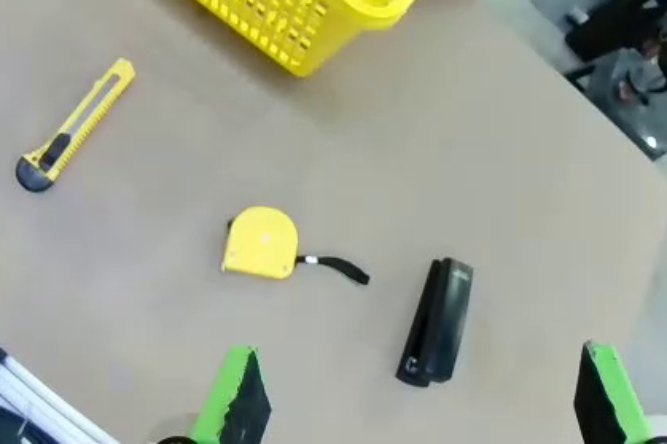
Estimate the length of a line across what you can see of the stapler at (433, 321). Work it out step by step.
True span ≈ 4.6 cm
Edges: (416, 316), (463, 331)
Apparent span = √((463 - 416)² + (331 - 316)²) = 49 px
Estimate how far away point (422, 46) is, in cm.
61.4
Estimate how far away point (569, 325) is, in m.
0.601
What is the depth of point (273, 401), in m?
0.455
